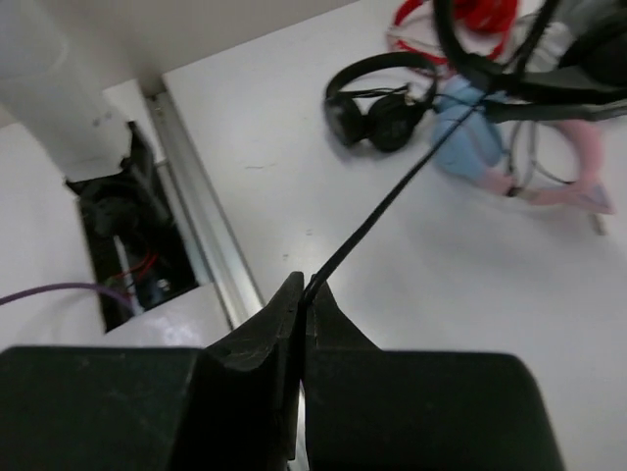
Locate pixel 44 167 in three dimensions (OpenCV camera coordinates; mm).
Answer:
(-396, -93, 543)

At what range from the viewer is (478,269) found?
429mm

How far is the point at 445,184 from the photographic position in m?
0.486

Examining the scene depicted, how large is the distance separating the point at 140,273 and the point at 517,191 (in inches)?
17.39

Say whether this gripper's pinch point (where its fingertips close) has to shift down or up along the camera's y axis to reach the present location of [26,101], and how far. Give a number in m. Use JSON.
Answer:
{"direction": "up", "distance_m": 0.112}

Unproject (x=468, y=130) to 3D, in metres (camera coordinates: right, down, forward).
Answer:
(0.166, -0.115, 0.432)

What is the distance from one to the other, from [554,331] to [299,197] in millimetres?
321

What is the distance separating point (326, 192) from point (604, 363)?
347 millimetres

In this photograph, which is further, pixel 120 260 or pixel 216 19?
pixel 216 19

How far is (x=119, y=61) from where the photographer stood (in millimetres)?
574

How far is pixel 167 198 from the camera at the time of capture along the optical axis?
505mm

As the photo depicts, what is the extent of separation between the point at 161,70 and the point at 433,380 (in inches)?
27.54

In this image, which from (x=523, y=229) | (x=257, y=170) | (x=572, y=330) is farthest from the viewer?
(x=257, y=170)

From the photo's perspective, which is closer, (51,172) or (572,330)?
(572,330)

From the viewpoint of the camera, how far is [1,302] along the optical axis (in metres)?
0.439

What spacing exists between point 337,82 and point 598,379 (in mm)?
481

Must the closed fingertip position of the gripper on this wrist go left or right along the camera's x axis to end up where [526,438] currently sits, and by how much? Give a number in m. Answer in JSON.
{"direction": "right", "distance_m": 0.021}

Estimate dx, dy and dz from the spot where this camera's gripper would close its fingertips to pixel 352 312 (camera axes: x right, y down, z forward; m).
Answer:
(0.038, 0.067, 0.266)

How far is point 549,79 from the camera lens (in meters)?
0.254

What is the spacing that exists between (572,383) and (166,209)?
48.6cm

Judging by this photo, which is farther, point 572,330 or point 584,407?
point 572,330

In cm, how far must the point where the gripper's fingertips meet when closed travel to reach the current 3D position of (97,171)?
27.4

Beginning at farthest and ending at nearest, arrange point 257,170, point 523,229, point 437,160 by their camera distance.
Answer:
point 257,170
point 437,160
point 523,229

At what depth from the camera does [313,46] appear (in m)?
0.631

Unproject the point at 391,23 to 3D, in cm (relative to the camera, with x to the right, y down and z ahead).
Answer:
(11.2, -33.7, 61.5)

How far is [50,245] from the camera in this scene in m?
0.479

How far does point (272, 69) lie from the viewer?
2.004 feet
